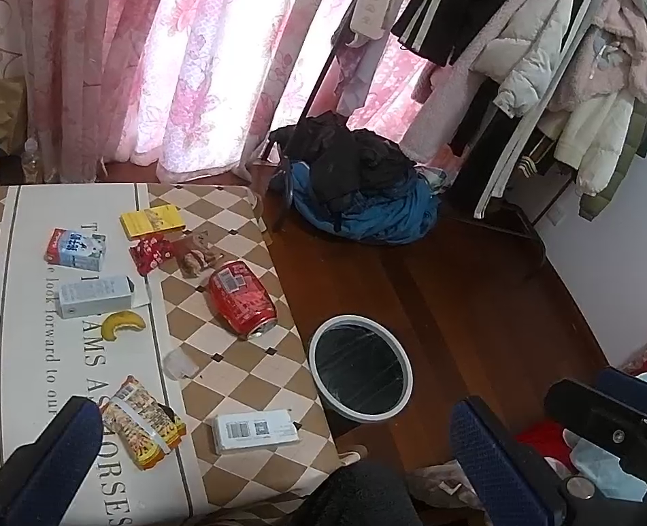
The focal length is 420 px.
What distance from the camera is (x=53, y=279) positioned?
51.2cm

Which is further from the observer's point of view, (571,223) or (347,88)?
(571,223)

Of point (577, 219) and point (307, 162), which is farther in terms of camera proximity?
point (577, 219)

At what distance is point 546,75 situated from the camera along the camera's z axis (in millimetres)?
1009

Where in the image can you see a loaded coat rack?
(531, 18)

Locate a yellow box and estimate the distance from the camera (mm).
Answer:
(150,221), 646 mm

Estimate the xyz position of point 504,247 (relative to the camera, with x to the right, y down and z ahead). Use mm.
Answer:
(936, -85, 2012)

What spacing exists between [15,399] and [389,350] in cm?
76.0

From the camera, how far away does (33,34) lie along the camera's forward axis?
2.438ft

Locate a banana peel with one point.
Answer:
(123, 324)

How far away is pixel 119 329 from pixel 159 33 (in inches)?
36.25

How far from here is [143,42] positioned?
978 mm

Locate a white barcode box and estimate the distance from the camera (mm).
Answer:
(256, 429), 471 mm

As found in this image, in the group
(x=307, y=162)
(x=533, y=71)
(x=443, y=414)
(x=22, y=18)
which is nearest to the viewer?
(x=22, y=18)

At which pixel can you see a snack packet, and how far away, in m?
(143, 429), 0.410 m

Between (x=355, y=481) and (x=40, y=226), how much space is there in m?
0.617

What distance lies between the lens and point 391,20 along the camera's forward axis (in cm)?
106.3

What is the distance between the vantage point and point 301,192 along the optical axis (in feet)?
4.498

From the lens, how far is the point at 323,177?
1331mm

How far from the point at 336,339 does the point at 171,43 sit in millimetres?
943

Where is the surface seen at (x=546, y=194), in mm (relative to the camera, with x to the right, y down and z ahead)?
(1193, -366, 1976)

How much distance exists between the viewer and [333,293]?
52.51 inches

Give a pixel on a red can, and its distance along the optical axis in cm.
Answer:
[241, 297], 57.5 cm
